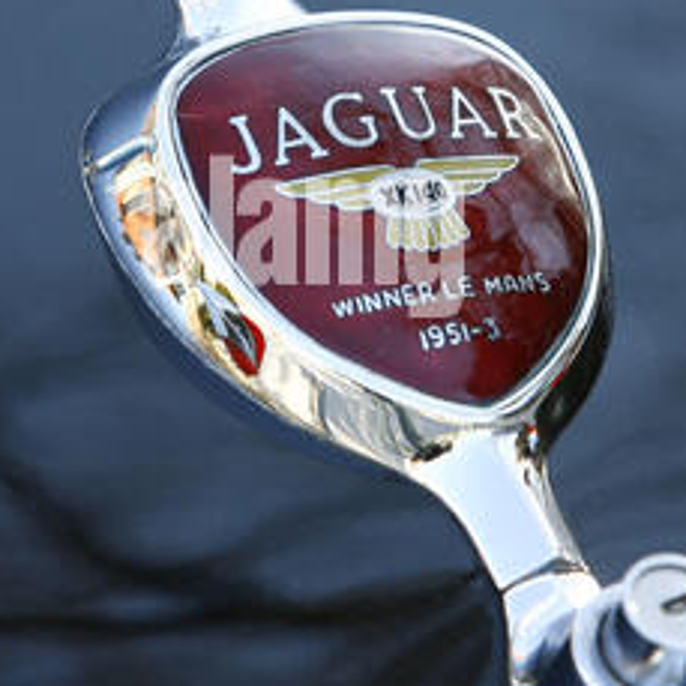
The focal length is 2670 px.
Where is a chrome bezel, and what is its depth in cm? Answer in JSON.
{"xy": [289, 348], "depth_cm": 42.2}
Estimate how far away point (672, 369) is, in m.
0.437
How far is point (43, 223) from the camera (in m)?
0.452
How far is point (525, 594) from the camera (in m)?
0.404
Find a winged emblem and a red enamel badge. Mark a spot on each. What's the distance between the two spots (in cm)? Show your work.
Winged emblem: at (408, 196), depth ≈ 42.6 cm
Red enamel badge: at (393, 199), depth ≈ 42.6 cm
Offset in the image plane ≈ 0.2 cm
Depth offset = 42.6 - 42.6 = 0.0 cm
Total distance = √(offset in the image plane² + depth offset²) = √(0.2² + 0.0²) = 0.2 cm
